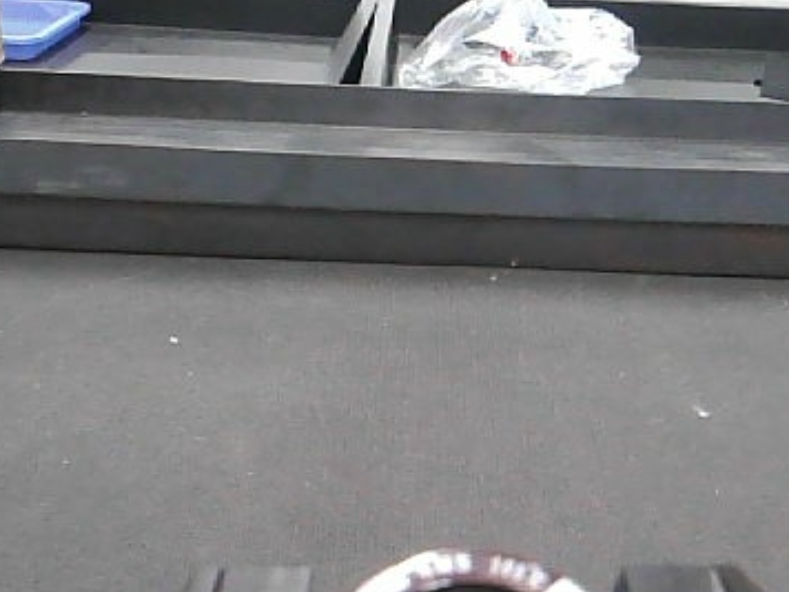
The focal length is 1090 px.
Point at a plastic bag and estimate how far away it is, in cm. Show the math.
Pixel: (501, 41)
Edge pixels: (428, 36), (631, 46)
Apparent size = sqrt((631 - 428)^2 + (46 - 36)^2) = 203 px
Real size ≈ 26.3 cm
Depth = focal length * real size / apparent size = 1090 * 26.3 / 203 = 141.2 cm
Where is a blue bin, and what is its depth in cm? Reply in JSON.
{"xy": [34, 23], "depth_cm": 154.2}
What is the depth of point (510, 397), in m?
0.616
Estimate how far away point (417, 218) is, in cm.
74.4
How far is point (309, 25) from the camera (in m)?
1.649
